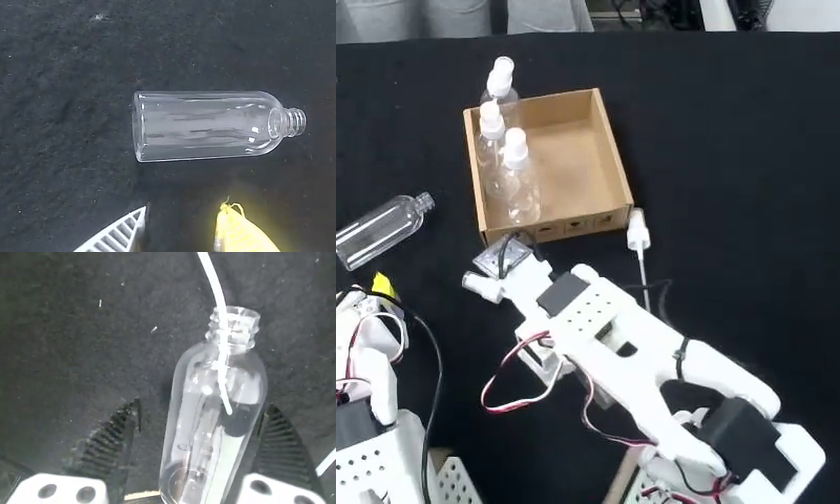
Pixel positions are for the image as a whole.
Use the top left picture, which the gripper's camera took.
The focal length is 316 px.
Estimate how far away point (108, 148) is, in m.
0.212
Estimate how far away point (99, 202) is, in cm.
19.4
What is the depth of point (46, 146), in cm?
20.5
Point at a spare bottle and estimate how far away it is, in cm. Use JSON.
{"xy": [204, 126], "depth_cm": 19.5}
